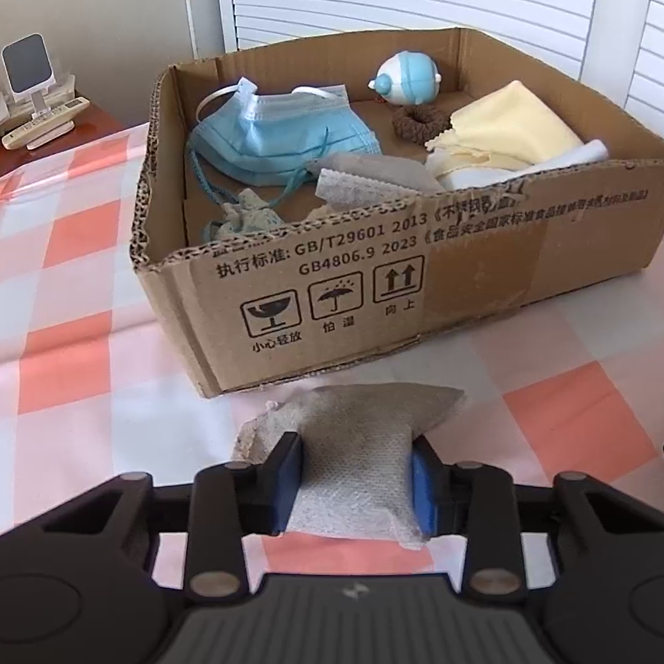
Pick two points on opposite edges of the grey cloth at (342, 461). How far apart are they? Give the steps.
True size ~ 5.1 cm
Endpoints: (333, 536), (353, 385)
Size in the image = sqrt((353 - 333)**2 + (536 - 385)**2) = 152 px
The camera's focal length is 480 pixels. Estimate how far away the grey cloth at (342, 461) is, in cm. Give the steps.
Distance from the camera = focal length * true size / size in the image = 480 * 5.1 / 152 = 16.1 cm
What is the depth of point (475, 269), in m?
0.188
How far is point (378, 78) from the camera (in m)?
0.329
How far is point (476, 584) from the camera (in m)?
0.059
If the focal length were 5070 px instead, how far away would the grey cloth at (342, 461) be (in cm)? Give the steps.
Distance from the camera = focal length * true size / size in the image = 5070 * 5.1 / 152 = 170.1 cm
